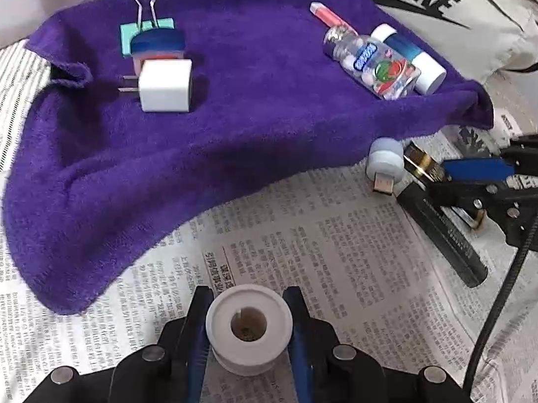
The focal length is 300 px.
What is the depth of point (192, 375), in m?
0.07
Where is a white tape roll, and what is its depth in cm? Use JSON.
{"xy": [250, 323], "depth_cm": 10.2}
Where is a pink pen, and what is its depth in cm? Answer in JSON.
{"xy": [319, 10], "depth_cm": 26.8}
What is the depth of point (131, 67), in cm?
19.2
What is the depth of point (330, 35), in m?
0.21
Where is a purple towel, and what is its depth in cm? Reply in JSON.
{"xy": [104, 177], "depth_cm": 10.9}
